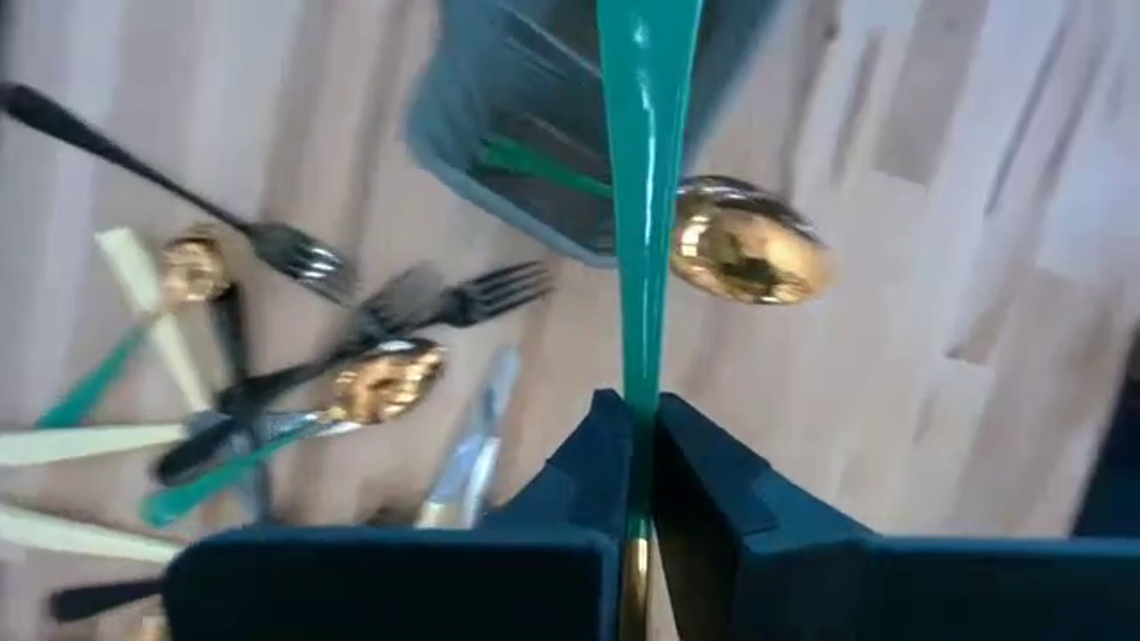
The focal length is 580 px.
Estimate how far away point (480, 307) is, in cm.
35.4
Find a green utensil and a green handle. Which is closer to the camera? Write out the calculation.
Green utensil: pixel (647, 27), depth ≈ 8.3 cm
Green handle: pixel (81, 399), depth ≈ 33.0 cm
Compare the depths: 8.3 < 33.0
Closer to the camera: green utensil
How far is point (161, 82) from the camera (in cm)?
31.3
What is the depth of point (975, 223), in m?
0.390
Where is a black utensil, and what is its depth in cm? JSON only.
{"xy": [287, 248], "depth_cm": 33.4}
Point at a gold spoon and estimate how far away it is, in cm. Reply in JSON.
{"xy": [385, 383], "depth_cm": 35.1}
